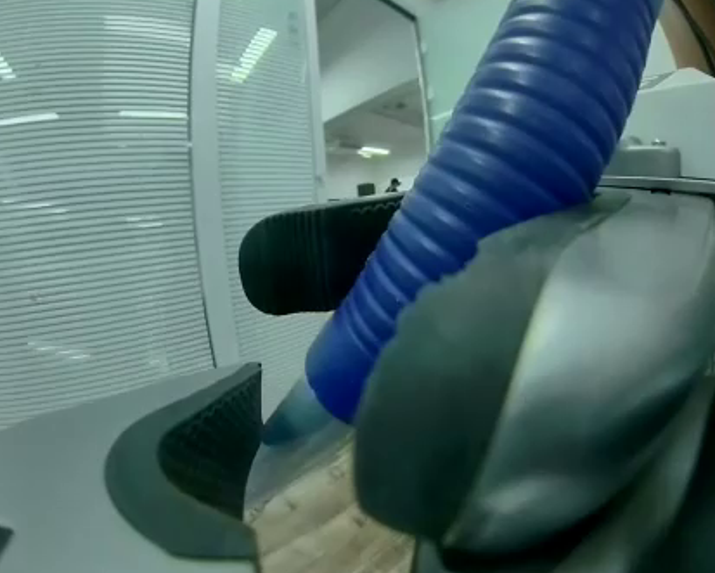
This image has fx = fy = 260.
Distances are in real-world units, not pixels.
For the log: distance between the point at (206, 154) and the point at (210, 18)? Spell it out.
fifty-five centimetres

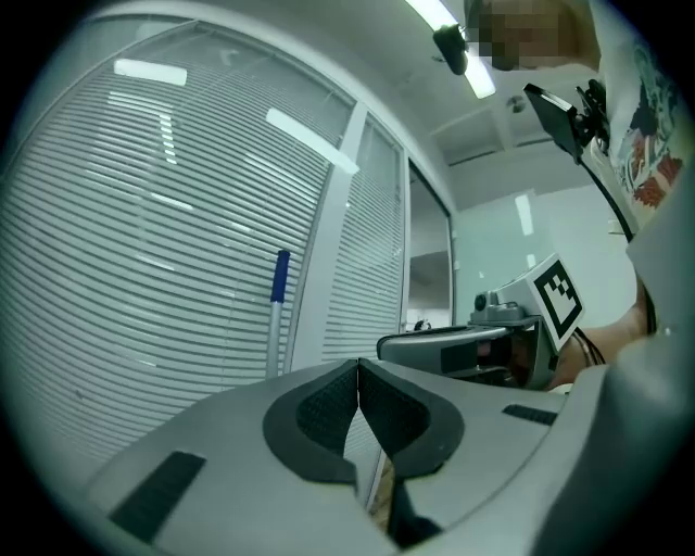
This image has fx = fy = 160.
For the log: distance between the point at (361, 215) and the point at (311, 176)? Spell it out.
twenty-four centimetres

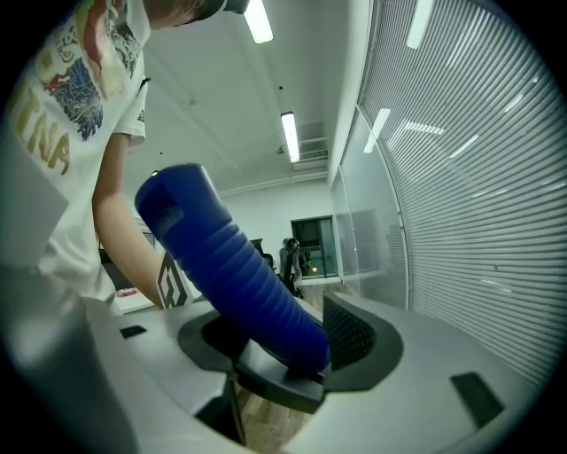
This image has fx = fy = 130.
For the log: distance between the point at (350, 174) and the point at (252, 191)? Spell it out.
three hundred eighteen centimetres

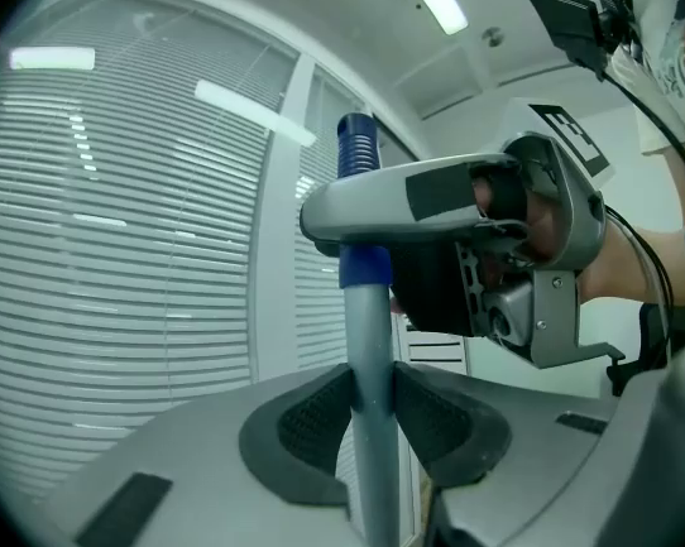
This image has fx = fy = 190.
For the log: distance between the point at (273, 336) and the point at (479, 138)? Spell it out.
two hundred seventy-three centimetres

